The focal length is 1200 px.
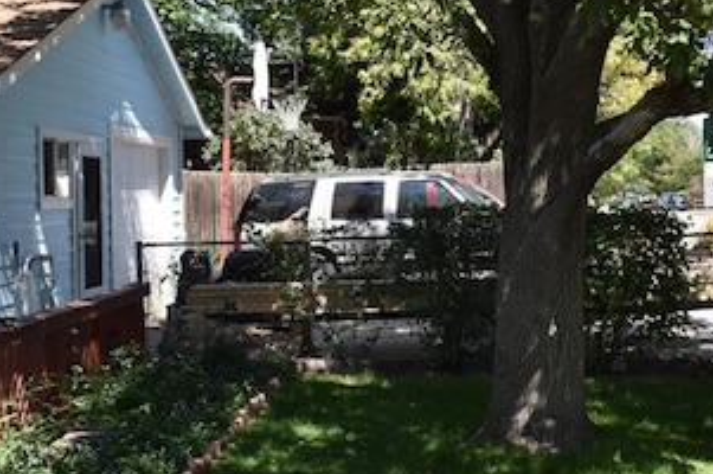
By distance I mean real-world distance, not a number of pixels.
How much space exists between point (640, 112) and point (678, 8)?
268 centimetres

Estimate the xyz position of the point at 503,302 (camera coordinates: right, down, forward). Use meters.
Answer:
(0.95, 0.42, 7.79)

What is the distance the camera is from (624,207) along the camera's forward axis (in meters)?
11.3

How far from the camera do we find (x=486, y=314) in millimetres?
10996

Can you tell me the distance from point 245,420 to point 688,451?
3.12m

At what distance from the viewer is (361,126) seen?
29790 millimetres

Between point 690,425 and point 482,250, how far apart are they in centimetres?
305

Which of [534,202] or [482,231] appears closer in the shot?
[534,202]

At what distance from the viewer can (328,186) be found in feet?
49.5

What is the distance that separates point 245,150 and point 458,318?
16.7m

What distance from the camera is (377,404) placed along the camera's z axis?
9447mm

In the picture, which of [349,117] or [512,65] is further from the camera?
[349,117]

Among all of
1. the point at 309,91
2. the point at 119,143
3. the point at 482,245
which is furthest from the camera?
the point at 309,91

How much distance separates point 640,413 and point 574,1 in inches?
124

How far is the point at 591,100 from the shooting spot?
7605 millimetres

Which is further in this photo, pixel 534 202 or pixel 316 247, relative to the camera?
pixel 316 247

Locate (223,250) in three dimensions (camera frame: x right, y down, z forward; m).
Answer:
(-2.19, 0.22, 19.84)

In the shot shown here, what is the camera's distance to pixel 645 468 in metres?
7.28

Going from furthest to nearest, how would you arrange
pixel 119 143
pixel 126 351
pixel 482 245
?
pixel 119 143
pixel 482 245
pixel 126 351

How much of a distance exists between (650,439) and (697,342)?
443 centimetres

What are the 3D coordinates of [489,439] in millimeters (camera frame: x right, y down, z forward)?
(860, 1312, 7708)

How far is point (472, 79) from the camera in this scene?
24.5m

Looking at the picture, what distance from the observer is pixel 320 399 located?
31.7 feet
